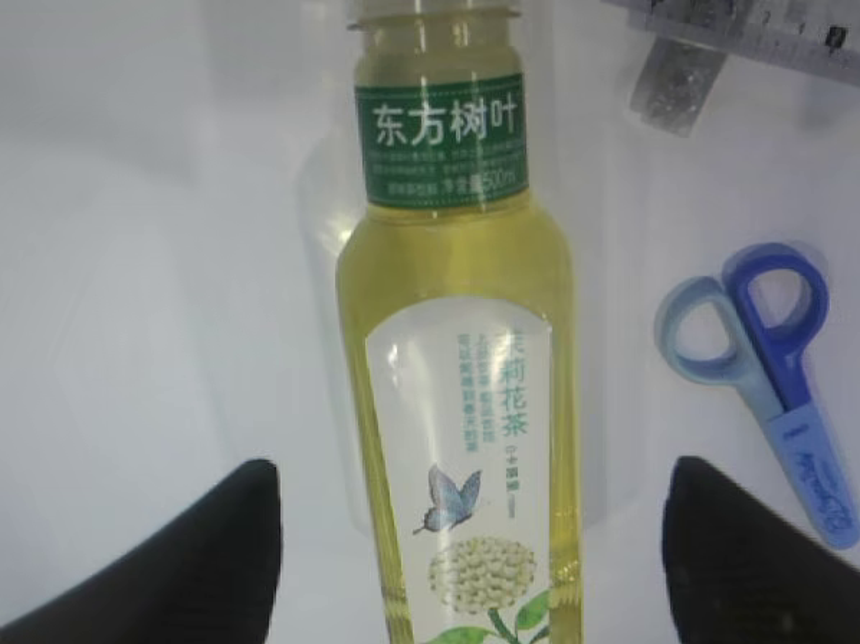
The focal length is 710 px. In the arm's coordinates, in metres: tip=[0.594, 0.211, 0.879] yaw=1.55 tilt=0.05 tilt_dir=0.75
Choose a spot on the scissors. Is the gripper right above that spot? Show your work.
Scissors: at (762, 362)
Where the gripper would land: (464, 378)
Gap right in the image: about 0.099 m
Gap up in the image: about -0.026 m (as if seen from straight overhead; perspective puts the point's pixel above the landing spot)
Image right, in the arm's axes = (cos(yaw), sin(yaw)) = (cos(1.55), sin(1.55)) = (0.021, 1.000)
Image up, in the arm's axes = (-sin(yaw), cos(yaw)) = (-1.000, 0.021)
Move = gap right * image right + gap up * image up = 0.099 * (0.021, 1.000) + (-0.026) * (-1.000, 0.021) = (0.028, 0.098) m
Goal = tip + move = (0.594, 0.211) + (0.028, 0.098) = (0.622, 0.309) m
Distance to move = sqrt(0.028^2 + 0.098^2) = 0.102 m
Lined up (within 0.02 m)? 0.102 >= 0.02, so no
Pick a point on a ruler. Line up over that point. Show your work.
Ruler: at (854, 42)
Where the gripper would land: (464, 378)
Gap right in the image: about 0.110 m
Gap up in the image: about 0.071 m
Image right, in the arm's axes = (cos(yaw), sin(yaw)) = (cos(1.55), sin(1.55)) = (0.021, 1.000)
Image up, in the arm's axes = (-sin(yaw), cos(yaw)) = (-1.000, 0.021)
Move = gap right * image right + gap up * image up = 0.110 * (0.021, 1.000) + 0.071 * (-1.000, 0.021) = (-0.069, 0.111) m
Goal = tip + move = (0.594, 0.211) + (-0.069, 0.111) = (0.525, 0.322) m
Distance to move = sqrt((-0.069)^2 + 0.111^2) = 0.131 m
Lined up before the move (within 0.02 m)? 0.131 >= 0.02, so no
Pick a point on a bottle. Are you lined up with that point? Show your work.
Bottle: at (455, 266)
Where the gripper would land: (464, 378)
Gap right in the image: about -0.003 m
Gap up in the image: about 0.026 m
Image right, in the arm's axes = (cos(yaw), sin(yaw)) = (cos(1.55), sin(1.55)) = (0.021, 1.000)
Image up, in the arm's axes = (-sin(yaw), cos(yaw)) = (-1.000, 0.021)
Move = gap right * image right + gap up * image up = -0.003 * (0.021, 1.000) + 0.026 * (-1.000, 0.021) = (-0.026, -0.002) m
Goal = tip + move = (0.594, 0.211) + (-0.026, -0.002) = (0.568, 0.209) m
Distance to move = sqrt((-0.026)^2 + (-0.002)^2) = 0.026 m
Lined up (within 0.02 m)? 0.026 >= 0.02, so no
